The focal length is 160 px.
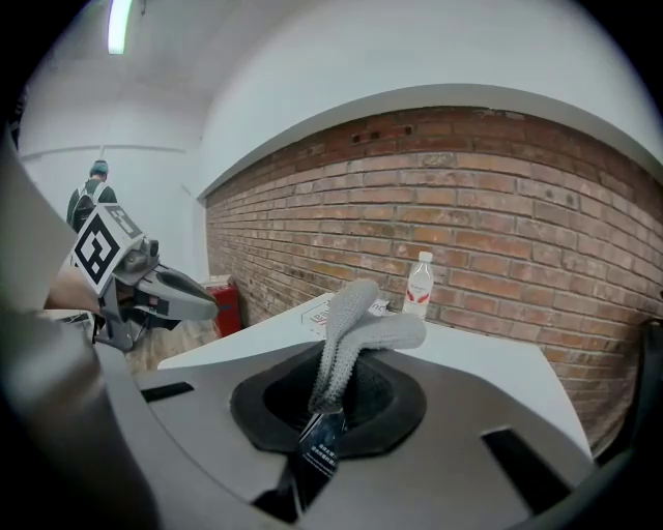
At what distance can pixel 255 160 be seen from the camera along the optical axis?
32.21 inches

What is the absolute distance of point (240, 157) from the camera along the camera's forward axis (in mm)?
754

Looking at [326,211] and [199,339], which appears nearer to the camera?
[326,211]

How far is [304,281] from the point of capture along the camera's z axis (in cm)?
75.9

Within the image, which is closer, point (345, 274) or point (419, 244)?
point (419, 244)

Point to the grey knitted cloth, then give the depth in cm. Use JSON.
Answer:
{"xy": [347, 342], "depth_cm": 8.4}

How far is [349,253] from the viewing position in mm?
593

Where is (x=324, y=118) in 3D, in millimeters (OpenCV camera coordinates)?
(-31, -532, 450)

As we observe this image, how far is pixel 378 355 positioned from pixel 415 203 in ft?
1.597

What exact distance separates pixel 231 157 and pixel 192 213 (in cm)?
161.1

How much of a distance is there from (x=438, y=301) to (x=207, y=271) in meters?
2.814

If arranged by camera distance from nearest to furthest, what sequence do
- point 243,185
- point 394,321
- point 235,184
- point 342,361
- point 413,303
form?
point 342,361
point 394,321
point 413,303
point 243,185
point 235,184

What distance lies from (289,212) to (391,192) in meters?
0.506

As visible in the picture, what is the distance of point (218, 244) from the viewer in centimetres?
155.9

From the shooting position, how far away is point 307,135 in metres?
0.571

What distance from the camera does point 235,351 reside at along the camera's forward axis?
0.289 metres

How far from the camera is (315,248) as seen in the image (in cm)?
68.9

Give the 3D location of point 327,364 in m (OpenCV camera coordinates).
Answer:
(-0.003, 0.057, 0.079)
